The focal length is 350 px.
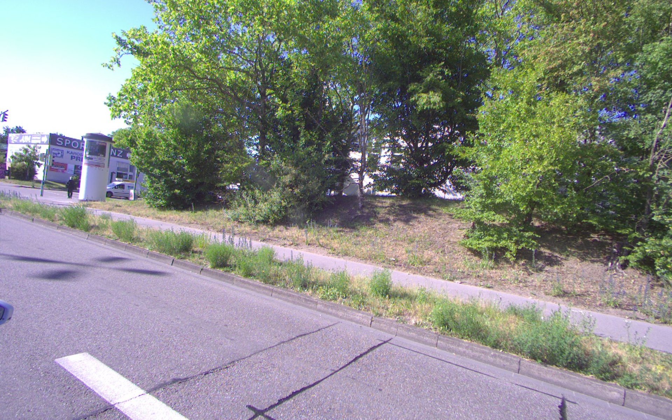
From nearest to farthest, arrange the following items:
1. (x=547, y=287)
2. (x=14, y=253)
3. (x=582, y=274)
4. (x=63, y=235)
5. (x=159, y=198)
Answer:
(x=14, y=253)
(x=547, y=287)
(x=582, y=274)
(x=63, y=235)
(x=159, y=198)

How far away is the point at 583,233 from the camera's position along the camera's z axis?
10.6 metres

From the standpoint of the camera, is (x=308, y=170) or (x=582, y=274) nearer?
(x=582, y=274)

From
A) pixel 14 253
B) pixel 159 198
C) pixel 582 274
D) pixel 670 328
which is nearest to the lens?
pixel 670 328

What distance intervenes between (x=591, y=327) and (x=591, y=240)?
5.80 meters

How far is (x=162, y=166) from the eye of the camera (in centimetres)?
1713

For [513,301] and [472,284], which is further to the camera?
[472,284]

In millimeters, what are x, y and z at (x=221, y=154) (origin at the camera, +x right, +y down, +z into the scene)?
(-4988, -2684, 14783)

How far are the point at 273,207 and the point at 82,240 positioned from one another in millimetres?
6371

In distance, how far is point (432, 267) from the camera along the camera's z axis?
9575 millimetres

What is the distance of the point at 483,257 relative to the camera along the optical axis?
9.96 m

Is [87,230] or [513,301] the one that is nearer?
[513,301]

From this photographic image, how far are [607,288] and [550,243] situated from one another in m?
2.33

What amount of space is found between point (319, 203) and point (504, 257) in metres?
7.51

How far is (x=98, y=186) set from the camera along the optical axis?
21.1 meters

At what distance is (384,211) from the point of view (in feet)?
46.0

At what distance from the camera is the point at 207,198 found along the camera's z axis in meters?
16.9

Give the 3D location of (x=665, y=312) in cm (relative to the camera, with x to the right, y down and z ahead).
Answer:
(635, 173, 669)

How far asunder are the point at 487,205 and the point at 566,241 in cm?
248

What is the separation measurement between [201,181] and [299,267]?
35.4ft

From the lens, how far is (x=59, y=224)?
36.8ft

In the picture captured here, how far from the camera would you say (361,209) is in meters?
14.4

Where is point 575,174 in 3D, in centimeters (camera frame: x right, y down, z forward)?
(617, -113, 895)
